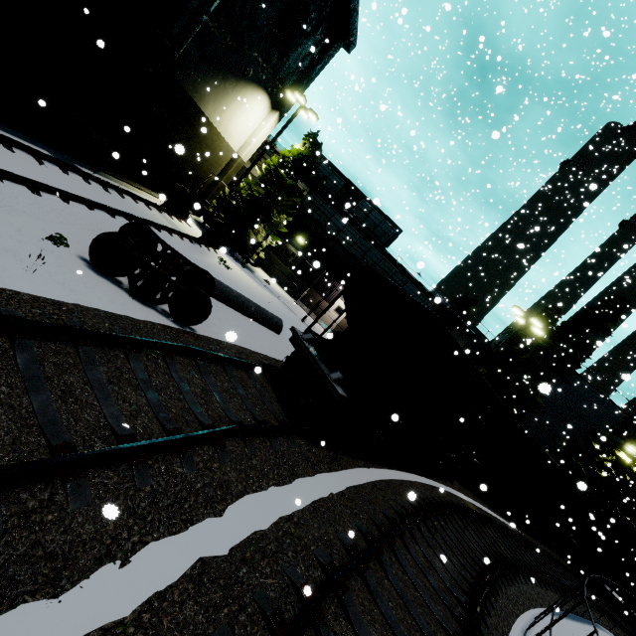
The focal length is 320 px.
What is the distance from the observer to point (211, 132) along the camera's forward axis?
1800 cm

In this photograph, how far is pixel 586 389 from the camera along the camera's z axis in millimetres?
32344

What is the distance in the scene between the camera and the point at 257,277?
21.4m

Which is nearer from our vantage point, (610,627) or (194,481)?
(194,481)

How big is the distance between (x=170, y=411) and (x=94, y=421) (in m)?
1.23

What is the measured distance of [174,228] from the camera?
48.4 feet

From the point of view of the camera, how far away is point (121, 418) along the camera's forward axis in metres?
4.32

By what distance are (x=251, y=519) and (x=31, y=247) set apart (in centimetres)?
633

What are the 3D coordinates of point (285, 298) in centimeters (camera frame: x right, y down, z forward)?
(-235, -141, 2316)

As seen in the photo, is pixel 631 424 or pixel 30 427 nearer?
pixel 30 427

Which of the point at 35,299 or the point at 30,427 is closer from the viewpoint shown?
the point at 30,427

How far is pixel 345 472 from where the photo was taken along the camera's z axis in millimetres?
8352

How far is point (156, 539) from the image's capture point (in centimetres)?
357

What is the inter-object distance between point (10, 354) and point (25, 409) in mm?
866

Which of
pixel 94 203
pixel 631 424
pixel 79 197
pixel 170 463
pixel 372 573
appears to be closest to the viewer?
pixel 170 463

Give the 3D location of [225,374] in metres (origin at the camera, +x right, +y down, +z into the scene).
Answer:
(-2.18, 1.32, 7.46)

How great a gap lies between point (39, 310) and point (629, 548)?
34.5 metres

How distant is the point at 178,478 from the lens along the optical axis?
4293 mm

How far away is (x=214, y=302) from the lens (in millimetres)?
11164

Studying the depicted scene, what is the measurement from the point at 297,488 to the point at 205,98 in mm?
17957

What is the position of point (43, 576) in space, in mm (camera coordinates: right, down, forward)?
(-2292, 2159, 2652)

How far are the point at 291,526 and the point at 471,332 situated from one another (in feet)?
75.9

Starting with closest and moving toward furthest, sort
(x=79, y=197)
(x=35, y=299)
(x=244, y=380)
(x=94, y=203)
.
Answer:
(x=35, y=299) → (x=244, y=380) → (x=79, y=197) → (x=94, y=203)
